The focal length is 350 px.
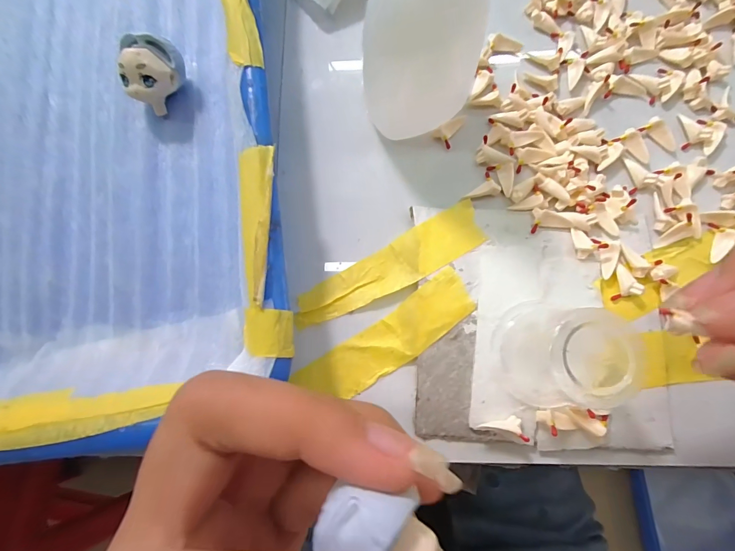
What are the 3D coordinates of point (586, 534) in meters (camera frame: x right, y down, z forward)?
(0.175, 0.208, 0.281)

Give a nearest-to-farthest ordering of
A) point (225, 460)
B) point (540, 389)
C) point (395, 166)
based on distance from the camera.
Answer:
1. point (225, 460)
2. point (540, 389)
3. point (395, 166)

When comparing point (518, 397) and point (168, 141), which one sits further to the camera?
point (168, 141)

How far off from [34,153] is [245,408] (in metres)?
0.17

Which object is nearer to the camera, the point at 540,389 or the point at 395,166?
the point at 540,389

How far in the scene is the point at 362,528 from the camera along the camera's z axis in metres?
0.06

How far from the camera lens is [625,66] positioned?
157mm

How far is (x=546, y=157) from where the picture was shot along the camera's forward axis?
148 millimetres

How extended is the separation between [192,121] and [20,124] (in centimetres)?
7.4

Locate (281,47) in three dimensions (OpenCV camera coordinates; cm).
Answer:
(-4.2, -11.1, 17.1)

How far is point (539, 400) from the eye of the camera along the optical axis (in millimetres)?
128

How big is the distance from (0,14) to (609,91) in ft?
0.93

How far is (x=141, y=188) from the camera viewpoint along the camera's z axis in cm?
15.3

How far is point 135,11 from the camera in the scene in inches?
6.62

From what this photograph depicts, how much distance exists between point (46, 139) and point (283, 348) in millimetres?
151

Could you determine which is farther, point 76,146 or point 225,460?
point 76,146

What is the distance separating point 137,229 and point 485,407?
158mm

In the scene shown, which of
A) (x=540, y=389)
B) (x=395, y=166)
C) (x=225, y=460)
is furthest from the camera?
(x=395, y=166)

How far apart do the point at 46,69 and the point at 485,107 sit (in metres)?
0.20

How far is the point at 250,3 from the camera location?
0.446 ft

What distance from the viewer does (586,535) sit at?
28.1 cm

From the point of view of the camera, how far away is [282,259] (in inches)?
4.85

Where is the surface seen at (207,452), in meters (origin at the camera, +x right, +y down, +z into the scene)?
(-0.033, 0.037, 0.074)
